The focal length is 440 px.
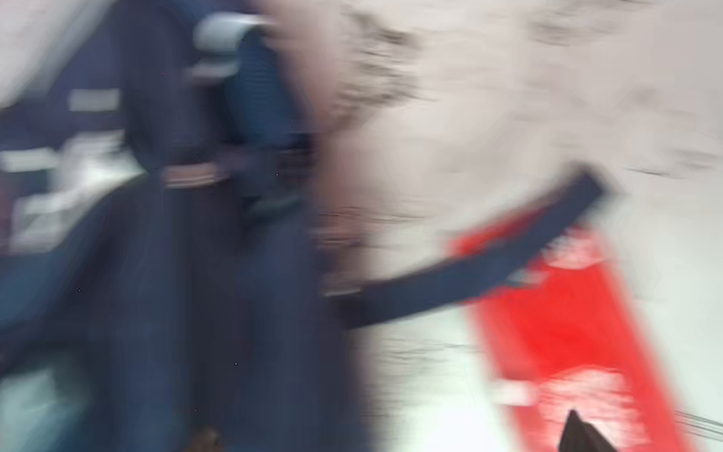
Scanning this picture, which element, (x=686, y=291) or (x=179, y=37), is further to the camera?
(x=179, y=37)

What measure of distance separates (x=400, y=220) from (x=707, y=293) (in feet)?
0.545

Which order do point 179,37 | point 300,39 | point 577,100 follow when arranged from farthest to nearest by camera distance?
point 300,39 > point 179,37 > point 577,100

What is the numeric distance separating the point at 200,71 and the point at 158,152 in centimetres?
5.5

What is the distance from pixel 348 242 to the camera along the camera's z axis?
0.953 feet

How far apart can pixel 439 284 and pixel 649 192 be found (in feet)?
0.407

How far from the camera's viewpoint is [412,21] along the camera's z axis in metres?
0.291

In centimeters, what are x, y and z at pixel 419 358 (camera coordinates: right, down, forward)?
(3.5, 7.2, 26.4)

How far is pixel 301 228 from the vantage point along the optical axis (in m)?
0.241

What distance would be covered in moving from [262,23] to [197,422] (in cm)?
21.5

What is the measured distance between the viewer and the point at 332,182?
0.301 metres

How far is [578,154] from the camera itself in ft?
0.790

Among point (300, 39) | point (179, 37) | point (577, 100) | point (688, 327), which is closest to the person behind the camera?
point (688, 327)

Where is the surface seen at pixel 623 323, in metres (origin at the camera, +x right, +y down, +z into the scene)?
(0.137, 0.047, 0.223)

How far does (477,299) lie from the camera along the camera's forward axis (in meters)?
0.252

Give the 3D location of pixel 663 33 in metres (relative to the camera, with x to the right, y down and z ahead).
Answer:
(0.169, -0.101, 0.231)

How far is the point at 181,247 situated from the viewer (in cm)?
22.8

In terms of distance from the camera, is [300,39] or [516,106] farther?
[300,39]

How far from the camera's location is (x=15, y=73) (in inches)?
17.99

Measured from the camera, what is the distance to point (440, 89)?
0.911 feet

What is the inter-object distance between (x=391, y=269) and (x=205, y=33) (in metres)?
0.181

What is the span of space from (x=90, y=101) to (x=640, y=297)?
1.140 feet

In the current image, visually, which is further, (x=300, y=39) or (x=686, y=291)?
(x=300, y=39)
